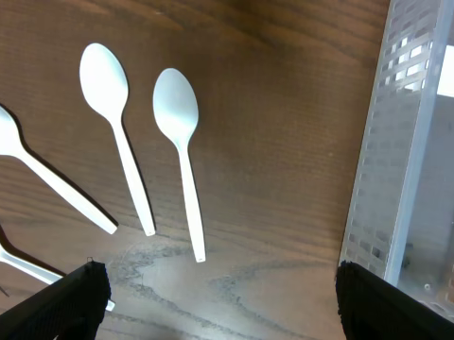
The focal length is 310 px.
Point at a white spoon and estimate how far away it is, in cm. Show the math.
Position in the image: (104, 83)
Edge pixels: (93, 43), (135, 208)
Size in pixels = sqrt((135 - 93)**2 + (208 - 43)**2) = 170 px
Actual size ~ 14.5 cm
Depth = focal length * actual size / size in pixels = 310 * 14.5 / 170 = 26.4 cm
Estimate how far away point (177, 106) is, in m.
0.265
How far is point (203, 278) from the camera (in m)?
0.276
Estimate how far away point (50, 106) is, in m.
0.259
